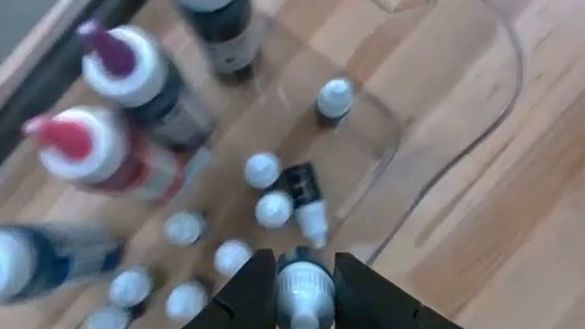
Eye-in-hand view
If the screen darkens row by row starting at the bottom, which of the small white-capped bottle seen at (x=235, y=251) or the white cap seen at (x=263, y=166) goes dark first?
the small white-capped bottle
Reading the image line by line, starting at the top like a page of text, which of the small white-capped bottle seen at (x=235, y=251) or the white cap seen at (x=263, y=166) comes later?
the small white-capped bottle
